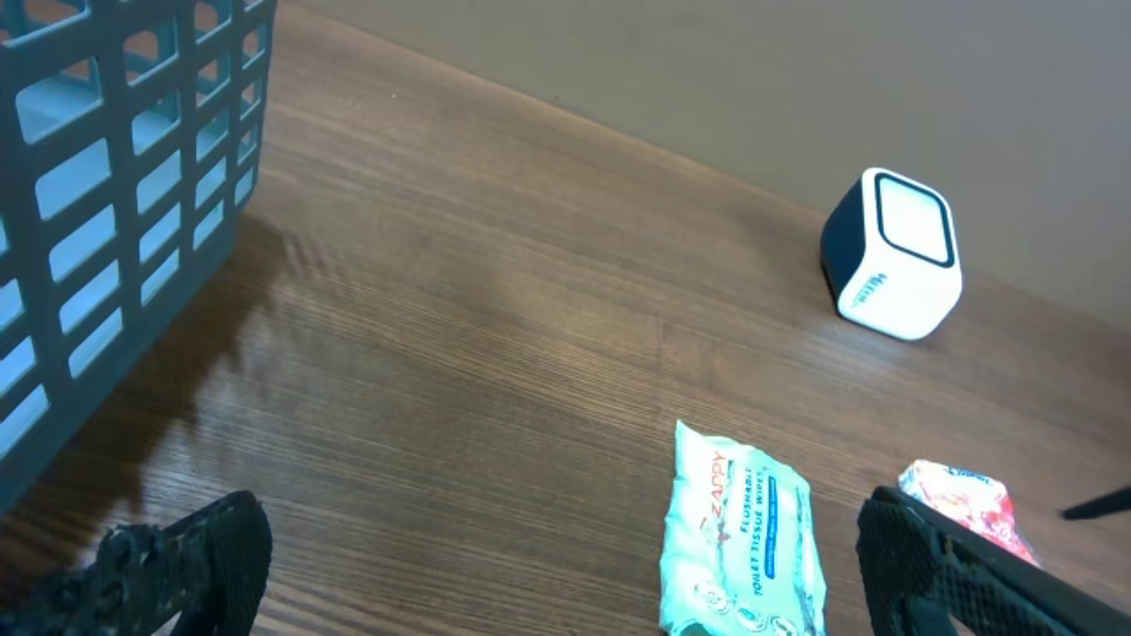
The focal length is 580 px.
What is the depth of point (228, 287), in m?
0.289
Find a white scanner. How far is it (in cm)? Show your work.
Location: (893, 253)
Opposite edges: (824, 228), (963, 283)
Span in pixels = sqrt((963 - 824)**2 + (283 - 228)**2) = 149 px
Actual span ~ 11.8 cm
Distance from the camera = focal length * actual span / span in pixels = 580 * 11.8 / 149 = 45.9 cm
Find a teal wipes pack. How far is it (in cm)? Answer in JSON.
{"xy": [743, 529], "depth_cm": 25.5}
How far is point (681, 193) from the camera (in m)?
0.533
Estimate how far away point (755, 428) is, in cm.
34.3
